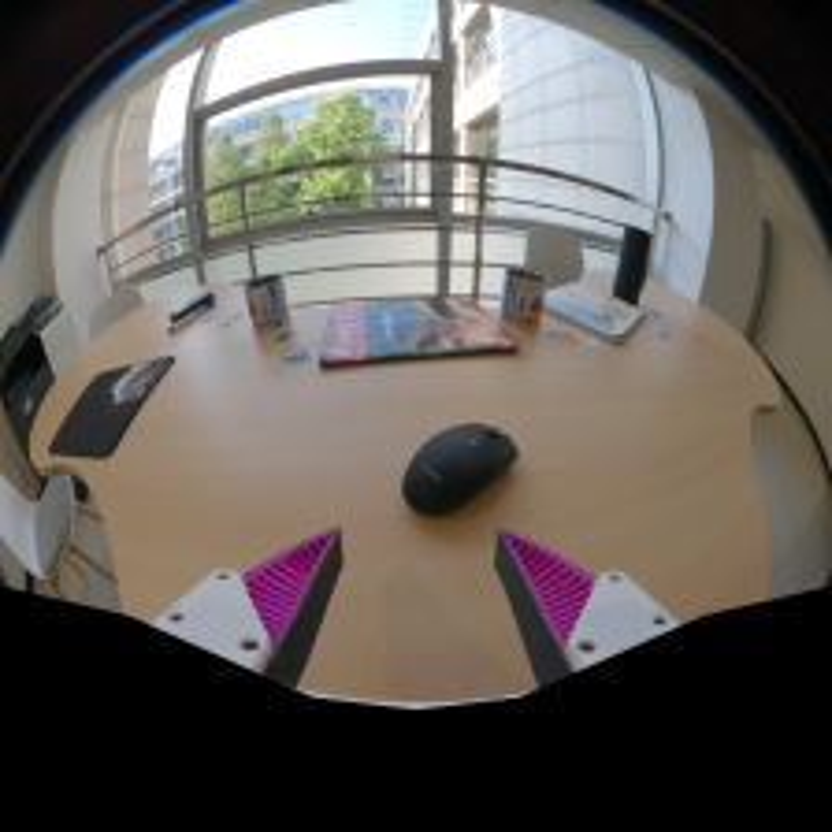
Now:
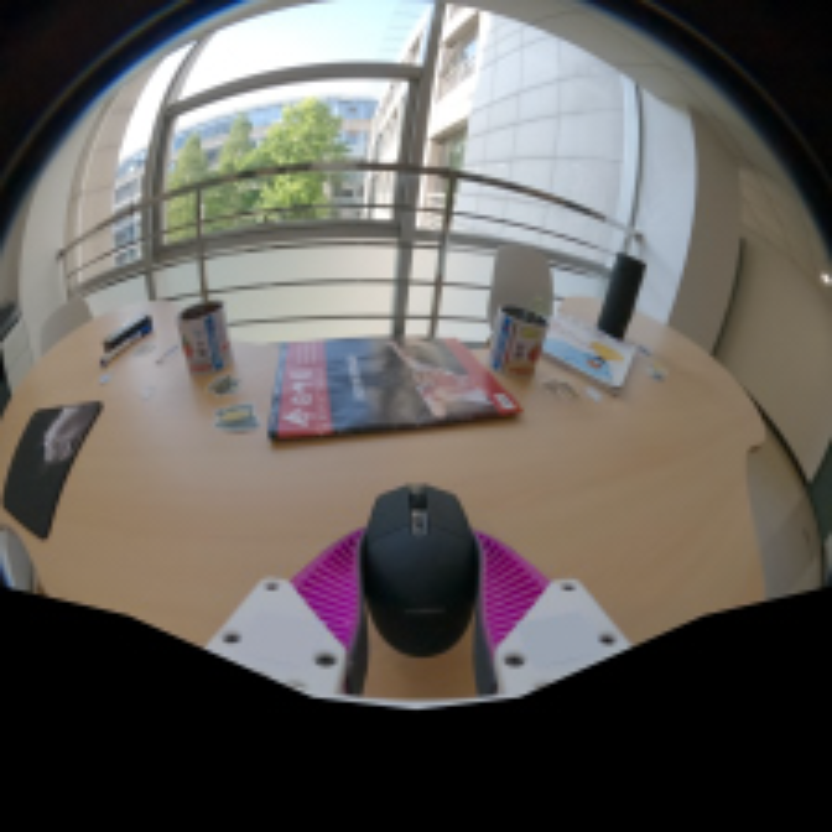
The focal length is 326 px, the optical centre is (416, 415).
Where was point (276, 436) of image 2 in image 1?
[325, 363]
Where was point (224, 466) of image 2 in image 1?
[284, 384]
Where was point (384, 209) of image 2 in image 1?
[423, 197]
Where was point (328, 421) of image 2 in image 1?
[365, 353]
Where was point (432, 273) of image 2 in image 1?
[471, 254]
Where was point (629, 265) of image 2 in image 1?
[635, 235]
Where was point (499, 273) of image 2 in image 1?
[531, 252]
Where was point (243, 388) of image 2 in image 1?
[299, 336]
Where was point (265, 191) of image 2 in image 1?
[306, 183]
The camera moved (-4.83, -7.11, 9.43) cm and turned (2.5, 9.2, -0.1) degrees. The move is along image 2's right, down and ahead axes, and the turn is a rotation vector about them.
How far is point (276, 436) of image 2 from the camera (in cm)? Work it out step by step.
Same point in image 1: (325, 363)
Lens distortion: too large to triangulate
Depth ≈ 29.6 cm
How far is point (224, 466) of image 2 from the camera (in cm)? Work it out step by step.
Same point in image 1: (284, 384)
Lens distortion: too large to triangulate
Depth ≈ 26.4 cm
